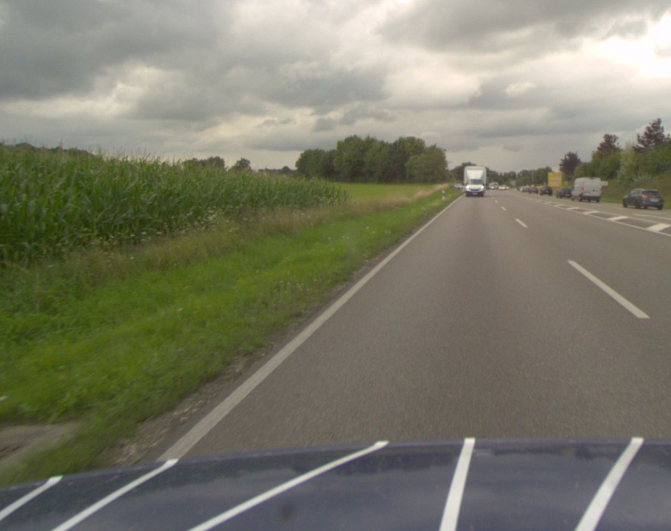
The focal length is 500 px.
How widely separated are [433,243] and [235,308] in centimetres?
758

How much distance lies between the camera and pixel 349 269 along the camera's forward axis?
9.91 meters

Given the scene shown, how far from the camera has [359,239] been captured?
15.2 meters

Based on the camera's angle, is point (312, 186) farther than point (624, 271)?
Yes

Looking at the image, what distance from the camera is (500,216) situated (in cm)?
2268

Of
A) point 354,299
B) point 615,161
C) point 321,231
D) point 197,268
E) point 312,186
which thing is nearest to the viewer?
point 354,299

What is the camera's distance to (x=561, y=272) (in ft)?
27.7

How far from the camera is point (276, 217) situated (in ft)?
50.9

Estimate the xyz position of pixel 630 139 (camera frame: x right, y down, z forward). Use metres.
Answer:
(37.33, -15.49, 54.80)

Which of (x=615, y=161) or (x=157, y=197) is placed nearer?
(x=157, y=197)

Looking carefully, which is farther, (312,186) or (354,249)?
(312,186)

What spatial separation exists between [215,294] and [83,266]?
183 centimetres

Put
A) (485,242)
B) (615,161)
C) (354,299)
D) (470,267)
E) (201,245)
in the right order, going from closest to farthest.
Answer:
(354,299)
(470,267)
(201,245)
(485,242)
(615,161)

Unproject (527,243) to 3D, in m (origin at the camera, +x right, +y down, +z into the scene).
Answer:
(5.17, -0.51, 12.63)

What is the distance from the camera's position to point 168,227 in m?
12.4

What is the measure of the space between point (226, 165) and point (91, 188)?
11.1 meters

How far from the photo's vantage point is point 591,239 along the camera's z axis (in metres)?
12.8

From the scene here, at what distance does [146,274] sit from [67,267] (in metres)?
1.18

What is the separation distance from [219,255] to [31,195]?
129 inches

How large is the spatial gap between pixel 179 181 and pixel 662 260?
38.2 feet

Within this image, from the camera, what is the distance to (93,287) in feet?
28.2

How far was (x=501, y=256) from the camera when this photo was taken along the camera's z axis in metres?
10.6

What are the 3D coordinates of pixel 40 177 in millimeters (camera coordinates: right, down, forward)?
(-5752, -1919, 12021)
